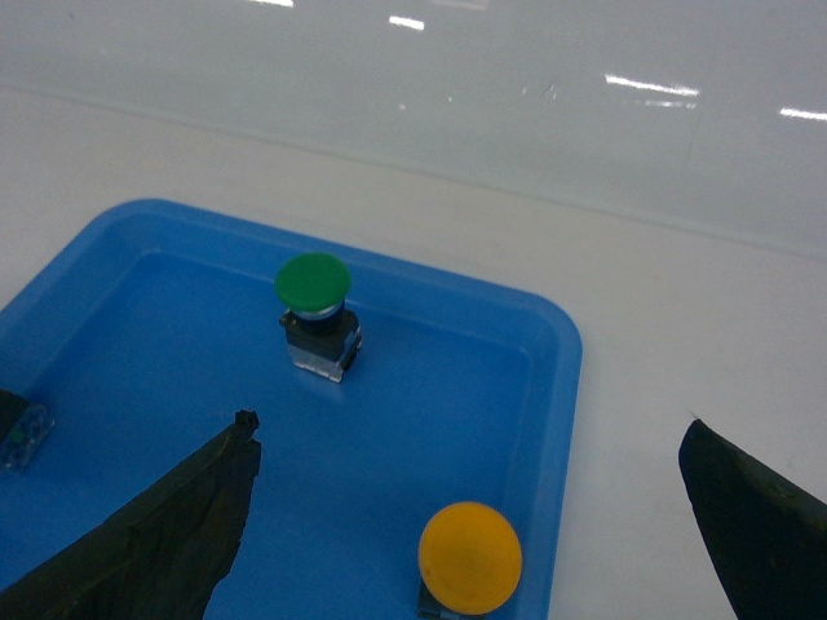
Scanning this photo from bottom to top, which do you reach first, the yellow button near (468, 559) or the green-capped button near (313, 286)? the yellow button
Which way would a fan aimed from the yellow button near (468, 559) at the green-capped button near (313, 286) push the air, left or right as seen by the camera? left
Which arrow key, right or left, moves a cursor on this image from the green-capped button near (313, 286) toward the yellow button near (468, 559)? right
If this image loads line by line from the top down, which of the yellow button near (468, 559) or the green-capped button near (313, 286) appears on screen first? the green-capped button
